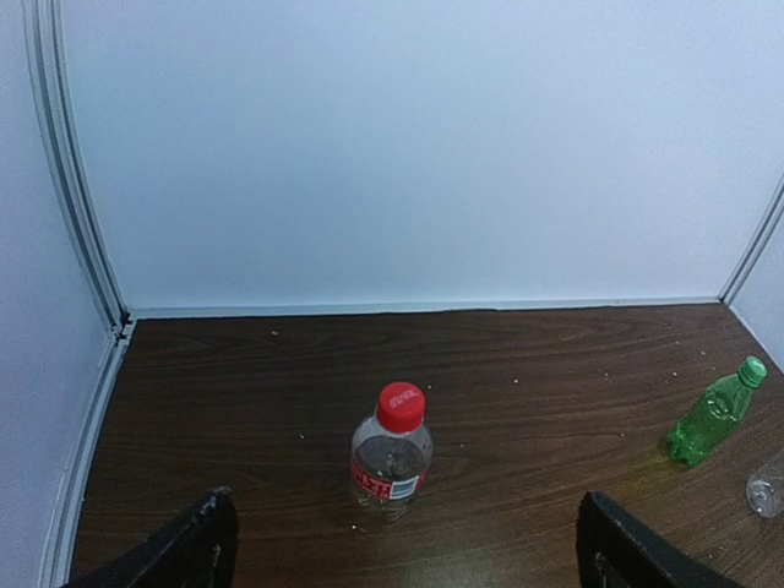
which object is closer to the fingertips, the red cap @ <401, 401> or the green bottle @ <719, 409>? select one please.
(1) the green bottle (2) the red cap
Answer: 2
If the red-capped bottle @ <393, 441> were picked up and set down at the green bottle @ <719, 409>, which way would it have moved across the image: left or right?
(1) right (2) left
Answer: 1
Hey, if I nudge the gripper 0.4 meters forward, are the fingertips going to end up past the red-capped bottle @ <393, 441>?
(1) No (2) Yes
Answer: 2
